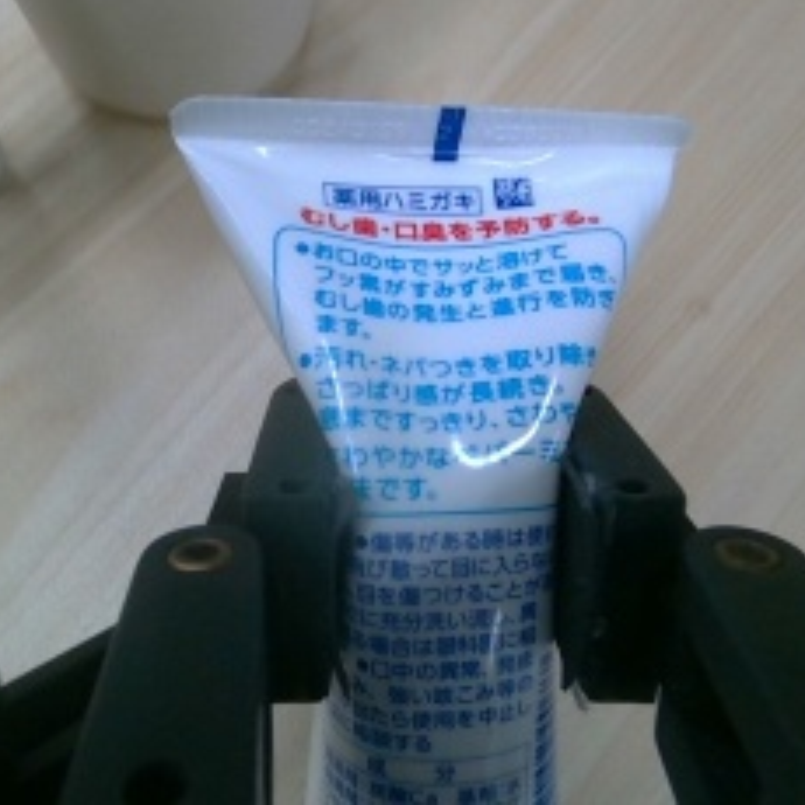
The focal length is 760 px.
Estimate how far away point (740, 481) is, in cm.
17.6
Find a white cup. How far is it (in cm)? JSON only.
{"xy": [162, 33], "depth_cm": 15.4}
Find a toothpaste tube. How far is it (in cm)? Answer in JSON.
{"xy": [435, 229], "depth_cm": 8.5}
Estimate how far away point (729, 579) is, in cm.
6.8
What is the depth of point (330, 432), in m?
0.086
